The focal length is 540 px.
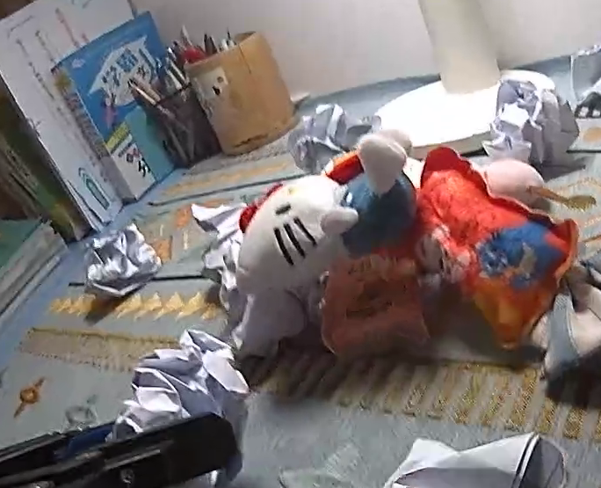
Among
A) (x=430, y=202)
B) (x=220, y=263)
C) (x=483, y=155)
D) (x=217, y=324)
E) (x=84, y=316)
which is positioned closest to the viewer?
(x=430, y=202)

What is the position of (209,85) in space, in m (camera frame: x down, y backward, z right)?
(-0.172, -0.565, -0.103)

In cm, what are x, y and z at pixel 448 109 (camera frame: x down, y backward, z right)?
(-11.1, -41.6, 11.1)

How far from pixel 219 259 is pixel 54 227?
18.69 inches

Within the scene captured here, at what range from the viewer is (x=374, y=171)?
20.3cm

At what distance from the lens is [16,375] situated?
17.05 inches

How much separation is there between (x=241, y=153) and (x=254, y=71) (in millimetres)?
94

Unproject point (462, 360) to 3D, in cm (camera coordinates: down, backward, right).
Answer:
(4.7, -20.9, 6.5)

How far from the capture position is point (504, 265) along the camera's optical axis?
0.635 feet

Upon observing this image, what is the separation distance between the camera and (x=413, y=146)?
0.379 metres

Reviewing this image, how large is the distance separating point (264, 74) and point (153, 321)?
31.3 centimetres

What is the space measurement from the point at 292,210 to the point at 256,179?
295 millimetres

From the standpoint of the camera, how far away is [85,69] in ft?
1.968

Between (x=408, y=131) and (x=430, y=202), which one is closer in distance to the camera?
(x=430, y=202)

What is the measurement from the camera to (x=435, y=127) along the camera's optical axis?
39.0cm

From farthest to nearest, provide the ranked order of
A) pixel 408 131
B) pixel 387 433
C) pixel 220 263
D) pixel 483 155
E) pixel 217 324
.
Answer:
pixel 408 131
pixel 483 155
pixel 217 324
pixel 220 263
pixel 387 433

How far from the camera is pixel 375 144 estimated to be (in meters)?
0.199

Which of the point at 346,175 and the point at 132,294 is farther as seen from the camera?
the point at 132,294

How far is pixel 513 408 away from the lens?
17.7 cm

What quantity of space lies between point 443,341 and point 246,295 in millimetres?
92

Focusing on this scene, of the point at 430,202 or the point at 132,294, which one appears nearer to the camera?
the point at 430,202

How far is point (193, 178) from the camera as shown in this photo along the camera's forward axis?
626mm

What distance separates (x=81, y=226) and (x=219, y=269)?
1.446 feet
